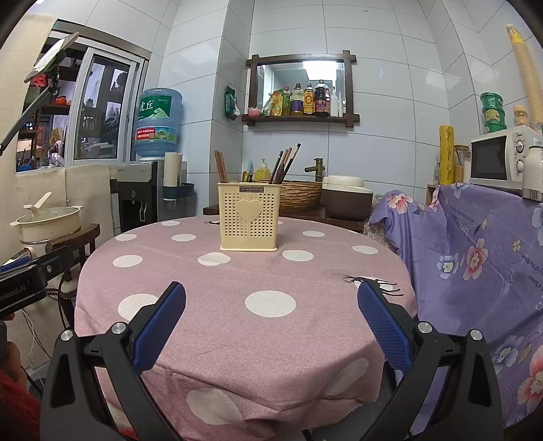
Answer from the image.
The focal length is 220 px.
**How much farther away does pixel (255, 75) sit than pixel (202, 384)? Give it in inches. A rough figure will do. Return JSON.**
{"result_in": 45}

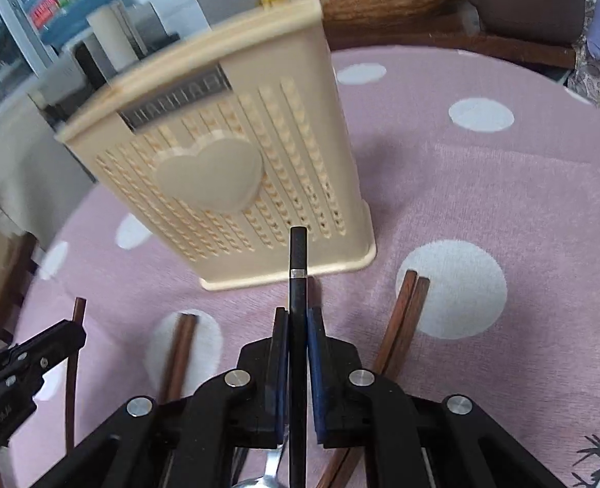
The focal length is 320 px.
**How much farther away does pixel (390, 185) sit than pixel (333, 461)? Give it in inches. A rough figure will do. Return JSON.**
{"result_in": 4}

